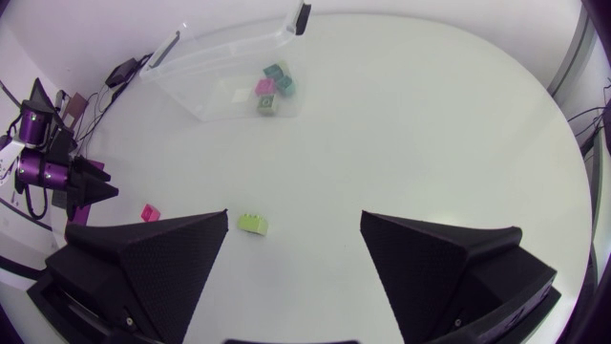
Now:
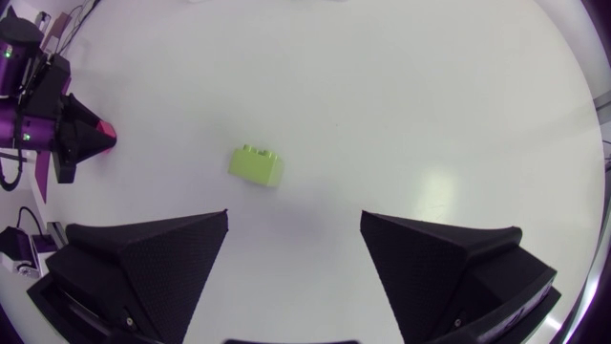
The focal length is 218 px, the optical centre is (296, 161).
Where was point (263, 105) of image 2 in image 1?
[254, 192]
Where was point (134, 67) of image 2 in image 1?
[167, 166]
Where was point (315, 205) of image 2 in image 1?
[286, 243]
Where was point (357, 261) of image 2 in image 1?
[315, 272]
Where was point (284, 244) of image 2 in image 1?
[271, 267]
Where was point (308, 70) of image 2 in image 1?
[277, 168]
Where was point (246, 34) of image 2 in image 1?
[240, 148]
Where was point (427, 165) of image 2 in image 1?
[351, 211]
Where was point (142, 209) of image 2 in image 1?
hidden
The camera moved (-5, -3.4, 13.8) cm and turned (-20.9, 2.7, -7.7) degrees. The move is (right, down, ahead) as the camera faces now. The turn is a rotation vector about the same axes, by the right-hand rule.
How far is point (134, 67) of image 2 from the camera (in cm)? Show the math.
In image 1: (167, 166)
Lens distortion: too large to triangulate
Depth: about 22.6 cm
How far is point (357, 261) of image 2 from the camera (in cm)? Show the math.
In image 1: (315, 272)
Lens distortion: too large to triangulate
Depth: about 15.6 cm
